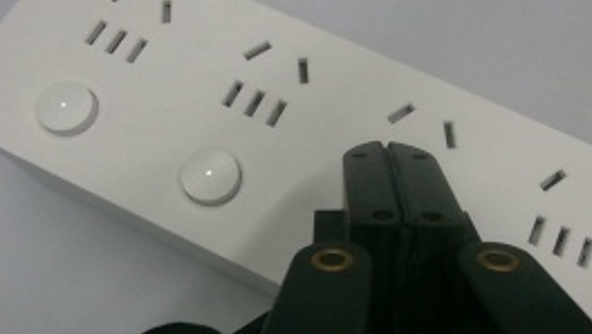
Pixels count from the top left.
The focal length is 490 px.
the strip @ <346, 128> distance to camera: 12.5 centimetres
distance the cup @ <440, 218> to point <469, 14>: no cup in view
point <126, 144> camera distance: 12.7 centimetres
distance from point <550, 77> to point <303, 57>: 9.1 centimetres
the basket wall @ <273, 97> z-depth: not in the image
